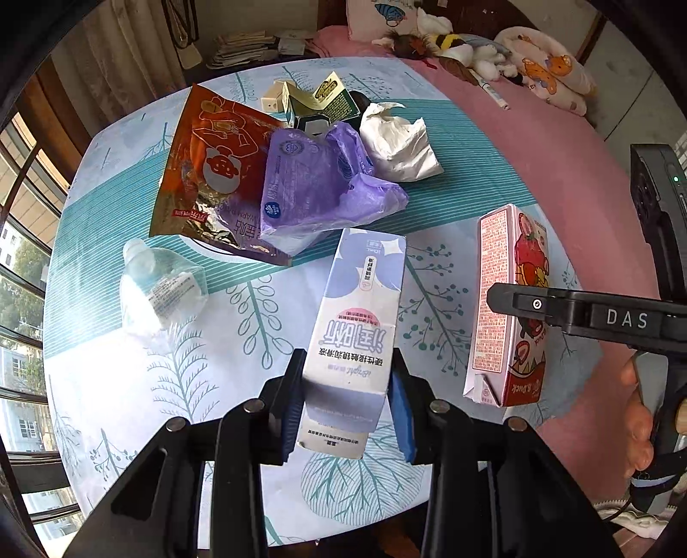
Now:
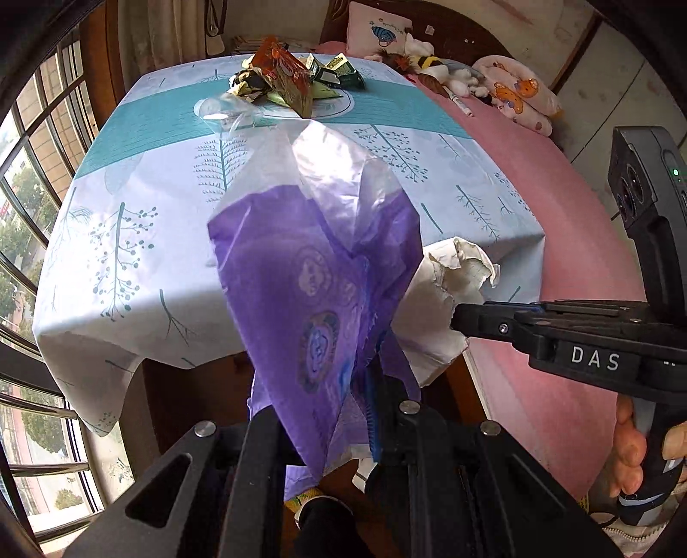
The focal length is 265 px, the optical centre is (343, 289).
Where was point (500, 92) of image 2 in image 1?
[530, 69]
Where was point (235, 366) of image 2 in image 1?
hidden
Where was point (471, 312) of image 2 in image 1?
moved
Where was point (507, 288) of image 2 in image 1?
hidden
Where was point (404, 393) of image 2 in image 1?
on the gripper
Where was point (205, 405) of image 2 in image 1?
hidden
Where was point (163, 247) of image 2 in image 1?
hidden
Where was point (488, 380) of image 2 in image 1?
hidden
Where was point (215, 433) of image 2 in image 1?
on the gripper
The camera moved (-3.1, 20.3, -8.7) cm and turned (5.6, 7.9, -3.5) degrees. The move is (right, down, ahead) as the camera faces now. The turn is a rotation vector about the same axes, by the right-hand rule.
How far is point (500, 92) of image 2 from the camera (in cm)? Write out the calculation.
Same point in image 1: (530, 69)
Lens distortion: too large to triangulate
Estimated depth ~ 112.1 cm
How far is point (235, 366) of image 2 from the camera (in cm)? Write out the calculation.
Same point in image 1: hidden, so can't triangulate
Estimated depth ~ 74.8 cm
